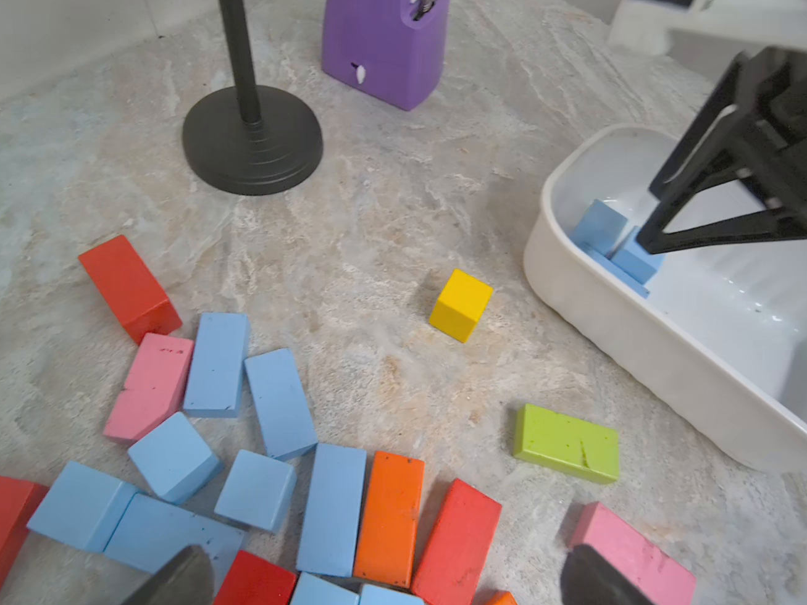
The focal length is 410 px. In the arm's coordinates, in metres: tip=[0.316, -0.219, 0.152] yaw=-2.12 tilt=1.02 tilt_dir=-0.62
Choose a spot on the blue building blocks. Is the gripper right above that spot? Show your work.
Blue building blocks: pixel (279, 403)
Where the gripper would land: (361, 577)
Gap right in the picture ≈ -0.049 m
Gap up in the picture ≈ 0.079 m
Picture right, in the arm's axes = (cos(yaw), sin(yaw)) = (cos(-2.12), sin(-2.12)) = (-0.522, -0.853)
Picture up, in the arm's axes = (-sin(yaw), cos(yaw)) = (0.853, -0.522)
Move = gap right · picture right + gap up · picture up = -0.049 · (-0.522, -0.853) + 0.079 · (0.853, -0.522) = (0.093, 0.001) m
New position = tip + move = (0.316, -0.219) + (0.093, 0.001) = (0.409, -0.218) m
Distance to move = √(0.093² + 0.001²) = 0.093 m
Lined up (within 0.02 m)? 0.093 ≥ 0.02, so no
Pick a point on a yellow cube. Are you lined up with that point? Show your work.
Yellow cube: pixel (462, 304)
Where the gripper would land: (361, 577)
Gap right in the picture ≈ 0.058 m
Gap up in the picture ≈ 0.140 m
Picture right, in the arm's axes = (cos(yaw), sin(yaw)) = (cos(-2.12), sin(-2.12)) = (-0.522, -0.853)
Picture up, in the arm's axes = (-sin(yaw), cos(yaw)) = (0.853, -0.522)
Move = gap right · picture right + gap up · picture up = 0.058 · (-0.522, -0.853) + 0.140 · (0.853, -0.522) = (0.089, -0.123) m
New position = tip + move = (0.316, -0.219) + (0.089, -0.123) = (0.405, -0.342) m
Distance to move = √(0.089² + (-0.123)²) = 0.152 m
Lined up (within 0.02 m)? 0.152 ≥ 0.02, so no
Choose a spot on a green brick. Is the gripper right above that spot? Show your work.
Green brick: pixel (565, 443)
Where the gripper would land: (361, 577)
Gap right in the picture ≈ 0.117 m
Gap up in the picture ≈ 0.063 m
Picture right, in the arm's axes = (cos(yaw), sin(yaw)) = (cos(-2.12), sin(-2.12)) = (-0.522, -0.853)
Picture up, in the arm's axes = (-sin(yaw), cos(yaw)) = (0.853, -0.522)
Move = gap right · picture right + gap up · picture up = 0.117 · (-0.522, -0.853) + 0.063 · (0.853, -0.522) = (-0.007, -0.133) m
New position = tip + move = (0.316, -0.219) + (-0.007, -0.133) = (0.309, -0.352) m
Distance to move = √((-0.007)² + (-0.133)²) = 0.133 m
Lined up (within 0.02 m)? 0.133 ≥ 0.02, so no
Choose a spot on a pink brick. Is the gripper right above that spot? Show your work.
Pink brick: pixel (147, 383)
Where the gripper would land: (361, 577)
Gap right in the picture ≈ -0.122 m
Gap up in the picture ≈ 0.087 m
Picture right, in the arm's axes = (cos(yaw), sin(yaw)) = (cos(-2.12), sin(-2.12)) = (-0.522, -0.853)
Picture up, in the arm's axes = (-sin(yaw), cos(yaw)) = (0.853, -0.522)
Move = gap right · picture right + gap up · picture up = -0.122 · (-0.522, -0.853) + 0.087 · (0.853, -0.522) = (0.138, 0.059) m
New position = tip + move = (0.316, -0.219) + (0.138, 0.059) = (0.454, -0.160) m
Distance to move = √(0.138² + 0.059²) = 0.150 m
Lined up (within 0.02 m)? 0.150 ≥ 0.02, so no
